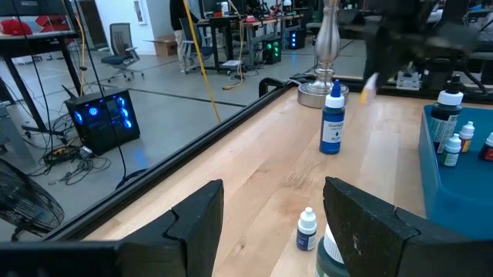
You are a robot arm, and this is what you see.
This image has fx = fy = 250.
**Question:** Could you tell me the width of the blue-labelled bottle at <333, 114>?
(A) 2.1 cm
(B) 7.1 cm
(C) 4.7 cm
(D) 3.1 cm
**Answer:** (D) 3.1 cm

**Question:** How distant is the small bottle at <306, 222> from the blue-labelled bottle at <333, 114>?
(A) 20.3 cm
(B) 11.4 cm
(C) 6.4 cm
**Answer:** (A) 20.3 cm

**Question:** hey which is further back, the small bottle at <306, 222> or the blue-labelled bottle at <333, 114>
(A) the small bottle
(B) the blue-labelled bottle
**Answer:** (B) the blue-labelled bottle

